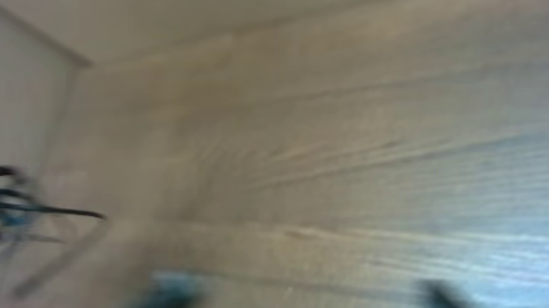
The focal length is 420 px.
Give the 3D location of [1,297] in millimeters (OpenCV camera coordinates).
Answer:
(-562, 297, 924)

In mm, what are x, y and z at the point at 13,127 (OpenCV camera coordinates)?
(-583, -60, 991)

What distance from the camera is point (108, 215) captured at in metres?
0.830

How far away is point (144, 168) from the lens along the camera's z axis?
0.823m

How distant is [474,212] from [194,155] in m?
0.476

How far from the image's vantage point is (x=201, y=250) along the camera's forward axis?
67.5cm

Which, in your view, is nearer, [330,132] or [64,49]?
[330,132]

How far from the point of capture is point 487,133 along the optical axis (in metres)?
0.492

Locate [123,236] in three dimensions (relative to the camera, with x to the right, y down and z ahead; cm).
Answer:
(-26.9, 14.8, 78.6)

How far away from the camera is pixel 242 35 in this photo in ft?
2.657

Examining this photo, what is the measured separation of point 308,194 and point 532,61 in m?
0.340

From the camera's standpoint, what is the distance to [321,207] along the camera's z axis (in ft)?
1.909

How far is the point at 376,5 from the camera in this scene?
65.8cm

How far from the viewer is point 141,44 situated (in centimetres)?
95.1

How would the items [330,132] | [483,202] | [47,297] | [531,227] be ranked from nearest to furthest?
[531,227] → [483,202] → [330,132] → [47,297]

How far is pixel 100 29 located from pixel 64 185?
347 millimetres

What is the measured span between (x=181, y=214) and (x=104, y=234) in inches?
7.61

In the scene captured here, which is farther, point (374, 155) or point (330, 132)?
point (330, 132)

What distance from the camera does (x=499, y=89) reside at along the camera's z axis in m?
0.503

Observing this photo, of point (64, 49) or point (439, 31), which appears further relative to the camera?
point (64, 49)

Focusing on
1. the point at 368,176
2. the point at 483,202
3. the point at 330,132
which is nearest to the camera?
the point at 483,202

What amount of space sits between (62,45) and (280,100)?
0.630 m

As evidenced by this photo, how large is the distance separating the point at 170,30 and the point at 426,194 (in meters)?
0.624
